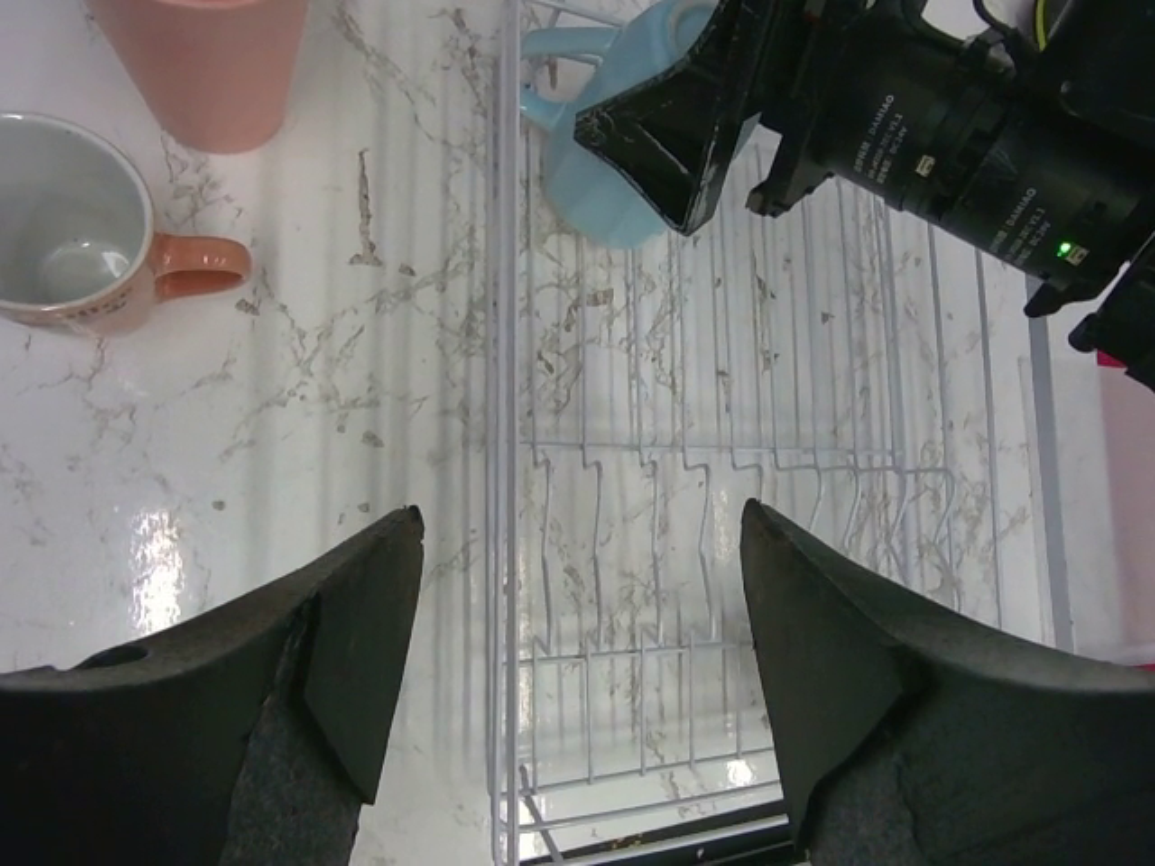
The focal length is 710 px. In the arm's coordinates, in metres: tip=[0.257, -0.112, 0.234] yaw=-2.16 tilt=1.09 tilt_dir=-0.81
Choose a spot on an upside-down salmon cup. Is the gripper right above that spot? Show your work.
Upside-down salmon cup: at (208, 62)
Spot straight below the gripper: (410, 539)
Gap right in the image ≈ -0.095 m
Gap up in the image ≈ 0.167 m
Image right, in the arm's axes = (cos(yaw), sin(yaw)) = (cos(-2.16), sin(-2.16)) = (-0.556, -0.831)
Image up, in the arm's axes = (-sin(yaw), cos(yaw)) = (0.831, -0.556)
Move = gap right × image right + gap up × image up = -0.095 × (-0.556, -0.831) + 0.167 × (0.831, -0.556) = (0.192, -0.014) m
New position = tip + move = (0.257, -0.112) + (0.192, -0.014) = (0.449, -0.126) m
Distance to move = √(0.192² + (-0.014)²) = 0.193 m
Lined up (within 0.02 m)? 0.193 ≥ 0.02, so no
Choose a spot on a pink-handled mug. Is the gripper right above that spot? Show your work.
Pink-handled mug: at (73, 226)
Spot straight below the gripper: (410, 539)
Gap right in the image ≈ -0.151 m
Gap up in the image ≈ 0.132 m
Image right, in the arm's axes = (cos(yaw), sin(yaw)) = (cos(-2.16), sin(-2.16)) = (-0.556, -0.831)
Image up, in the arm's axes = (-sin(yaw), cos(yaw)) = (0.831, -0.556)
Move = gap right × image right + gap up × image up = -0.151 × (-0.556, -0.831) + 0.132 × (0.831, -0.556) = (0.194, 0.052) m
New position = tip + move = (0.257, -0.112) + (0.194, 0.052) = (0.451, -0.060) m
Distance to move = √(0.194² + 0.052²) = 0.201 m
Lined up (within 0.02 m)? 0.201 ≥ 0.02, so no
